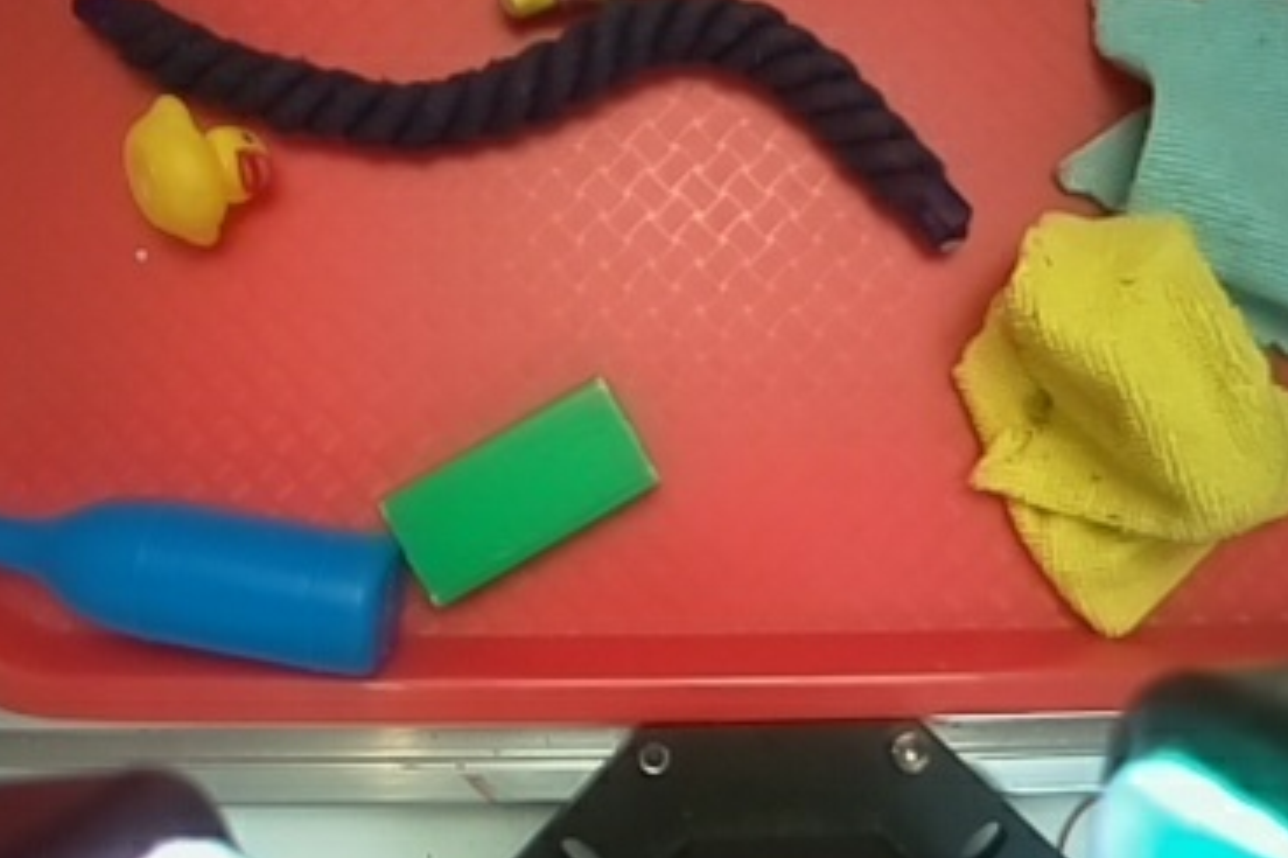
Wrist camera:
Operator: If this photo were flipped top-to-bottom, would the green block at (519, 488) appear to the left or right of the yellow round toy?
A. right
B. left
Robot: A. right
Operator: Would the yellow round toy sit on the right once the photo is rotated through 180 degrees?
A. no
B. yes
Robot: B. yes
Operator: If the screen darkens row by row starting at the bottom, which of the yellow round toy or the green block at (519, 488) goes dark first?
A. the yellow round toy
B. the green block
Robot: B. the green block
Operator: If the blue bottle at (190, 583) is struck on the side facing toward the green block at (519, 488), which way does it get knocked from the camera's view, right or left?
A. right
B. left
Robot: B. left
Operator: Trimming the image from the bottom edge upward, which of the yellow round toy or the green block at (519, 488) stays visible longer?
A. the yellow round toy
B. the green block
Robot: A. the yellow round toy
